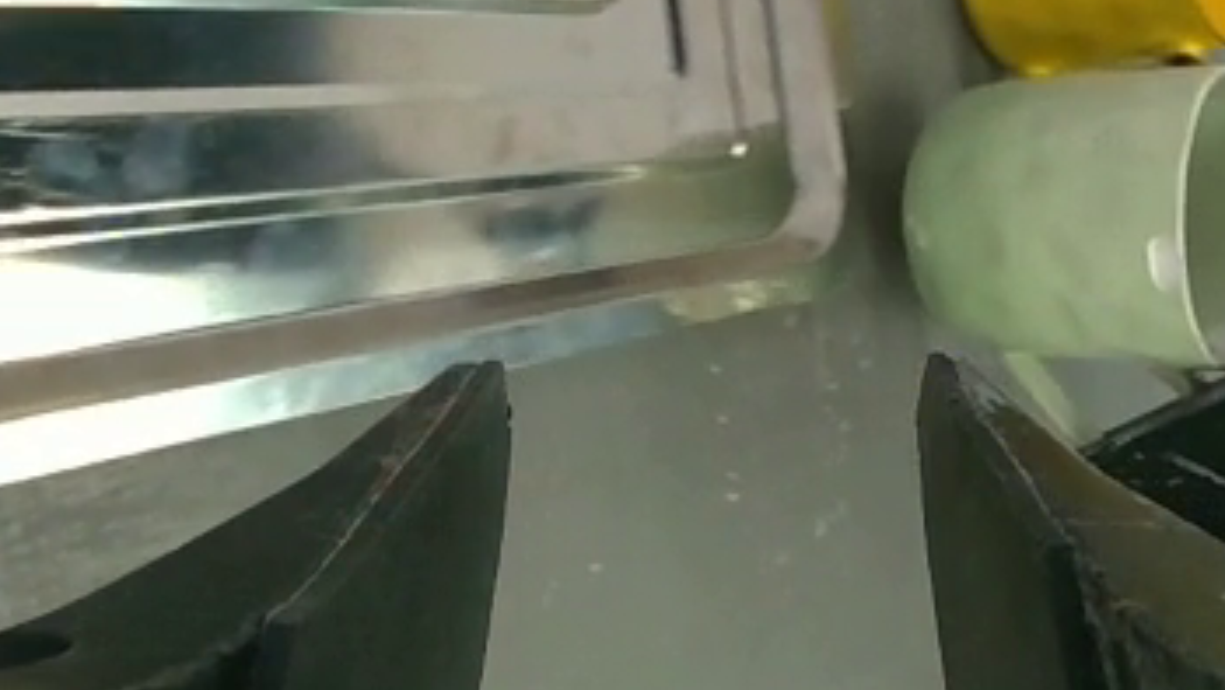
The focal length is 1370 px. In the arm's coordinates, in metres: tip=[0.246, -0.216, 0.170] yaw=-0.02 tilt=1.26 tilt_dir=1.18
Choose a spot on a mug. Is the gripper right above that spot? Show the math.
Mug: at (1086, 215)
Where the gripper would land: (100, 444)
Offset right in the image ≈ 0.229 m
Offset up in the image ≈ 0.070 m
Image right, in the arm's axes = (cos(yaw), sin(yaw)) = (cos(-0.02), sin(-0.02)) = (1.000, -0.020)
Image up, in the arm's axes = (-sin(yaw), cos(yaw)) = (0.020, 1.000)
Move = offset right × image right + offset up × image up = 0.229 × (1.000, -0.020) + 0.070 × (0.020, 1.000) = (0.230, 0.065) m
Target = tip + move = (0.246, -0.216) + (0.230, 0.065) = (0.476, -0.151) m
Length of the move = √(0.230² + 0.065²) = 0.239 m
Lined up (within 0.02 m)? 0.239 ≥ 0.02, so no
